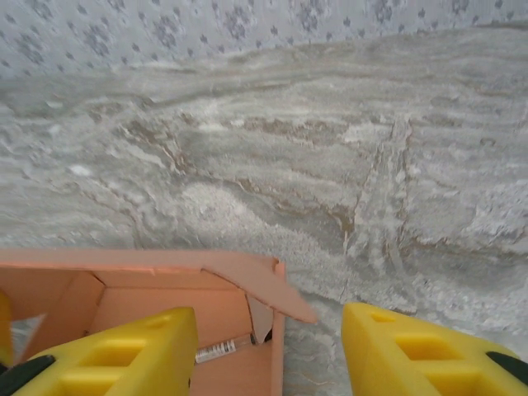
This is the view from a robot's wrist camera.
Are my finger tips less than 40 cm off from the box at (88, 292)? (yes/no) Yes.
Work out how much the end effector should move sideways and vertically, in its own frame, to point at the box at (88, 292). Left by 13.1 cm and down by 9.2 cm.
